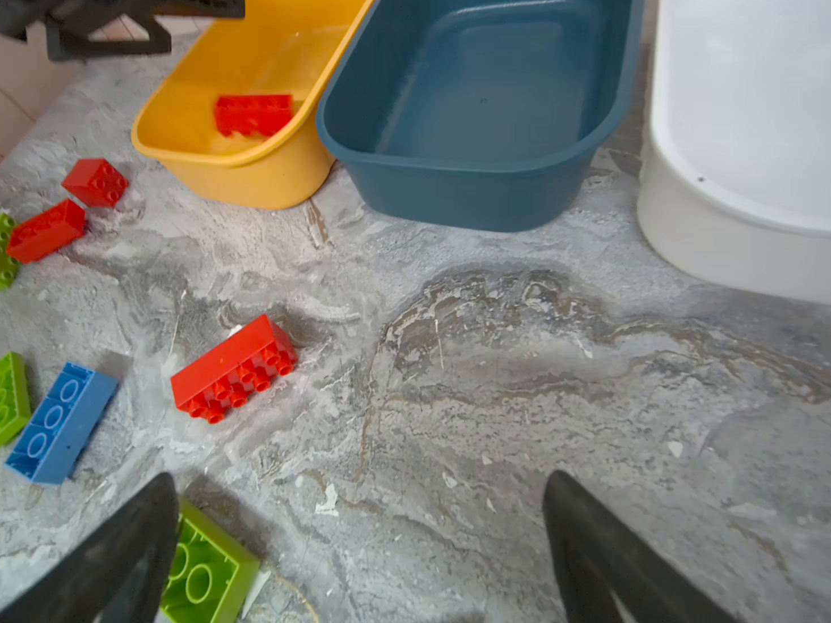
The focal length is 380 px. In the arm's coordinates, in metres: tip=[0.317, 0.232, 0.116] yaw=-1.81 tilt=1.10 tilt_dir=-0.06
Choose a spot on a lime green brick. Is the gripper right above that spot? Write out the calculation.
Lime green brick: pixel (212, 572)
Where the gripper would land: (437, 525)
Gap right in the picture ≈ -0.103 m
Gap up in the picture ≈ -0.017 m
Picture right, in the arm's axes = (cos(yaw), sin(yaw)) = (cos(-1.81), sin(-1.81)) = (-0.237, -0.972)
Picture up, in the arm's axes = (-sin(yaw), cos(yaw)) = (0.972, -0.237)
Move = gap right * picture right + gap up * picture up = -0.103 * (-0.237, -0.972) + (-0.017) * (0.972, -0.237) = (0.008, 0.104) m
Target = tip + move = (0.317, 0.232) + (0.008, 0.104) = (0.325, 0.336) m
Distance to move = sqrt(0.008^2 + 0.104^2) = 0.104 m
Lined up (within 0.02 m)? 0.104 >= 0.02, so no
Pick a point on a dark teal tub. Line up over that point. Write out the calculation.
Dark teal tub: pixel (477, 92)
Where the gripper would land: (437, 525)
Gap right in the picture ≈ 0.062 m
Gap up in the picture ≈ 0.272 m
Picture right, in the arm's axes = (cos(yaw), sin(yaw)) = (cos(-1.81), sin(-1.81)) = (-0.237, -0.972)
Picture up, in the arm's axes = (-sin(yaw), cos(yaw)) = (0.972, -0.237)
Move = gap right * picture right + gap up * picture up = 0.062 * (-0.237, -0.972) + 0.272 * (0.972, -0.237) = (0.250, -0.125) m
Target = tip + move = (0.317, 0.232) + (0.250, -0.125) = (0.567, 0.107) m
Distance to move = sqrt(0.250^2 + (-0.125)^2) = 0.280 m
Lined up to begin with (within 0.02 m)? 0.280 >= 0.02, so no
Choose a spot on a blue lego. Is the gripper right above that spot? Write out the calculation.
Blue lego: pixel (54, 440)
Where the gripper would land: (437, 525)
Gap right in the picture ≈ -0.230 m
Gap up in the picture ≈ 0.044 m
Picture right, in the arm's axes = (cos(yaw), sin(yaw)) = (cos(-1.81), sin(-1.81)) = (-0.237, -0.972)
Picture up, in the arm's axes = (-sin(yaw), cos(yaw)) = (0.972, -0.237)
Move = gap right * picture right + gap up * picture up = -0.230 * (-0.237, -0.972) + 0.044 * (0.972, -0.237) = (0.097, 0.213) m
Target = tip + move = (0.317, 0.232) + (0.097, 0.213) = (0.414, 0.445) m
Distance to move = sqrt(0.097^2 + 0.213^2) = 0.234 m
Lined up (within 0.02 m)? 0.234 >= 0.02, so no
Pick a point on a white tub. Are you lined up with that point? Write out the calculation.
White tub: pixel (746, 132)
Where the gripper would land: (437, 525)
Gap right in the picture ≈ 0.197 m
Gap up in the picture ≈ 0.178 m
Picture right, in the arm's axes = (cos(yaw), sin(yaw)) = (cos(-1.81), sin(-1.81)) = (-0.237, -0.972)
Picture up, in the arm's axes = (-sin(yaw), cos(yaw)) = (0.972, -0.237)
Move = gap right * picture right + gap up * picture up = 0.197 * (-0.237, -0.972) + 0.178 * (0.972, -0.237) = (0.126, -0.234) m
Target = tip + move = (0.317, 0.232) + (0.126, -0.234) = (0.443, -0.002) m
Distance to move = sqrt(0.126^2 + (-0.234)^2) = 0.266 m
Lined up (within 0.02 m)? 0.266 >= 0.02, so no
